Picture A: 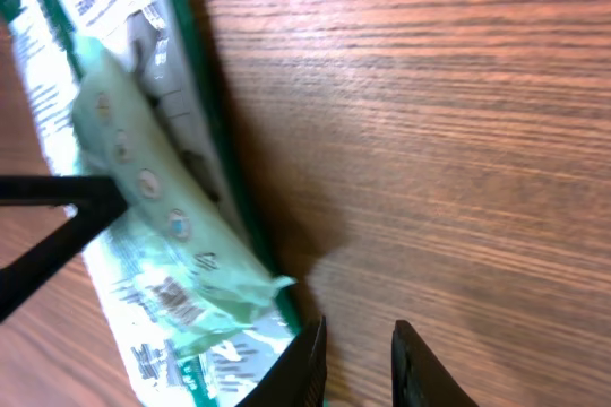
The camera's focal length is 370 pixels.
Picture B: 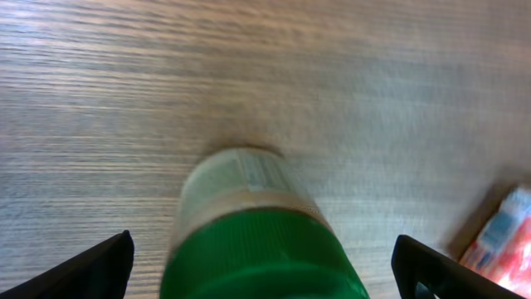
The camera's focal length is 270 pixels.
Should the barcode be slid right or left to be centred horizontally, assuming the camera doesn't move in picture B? left
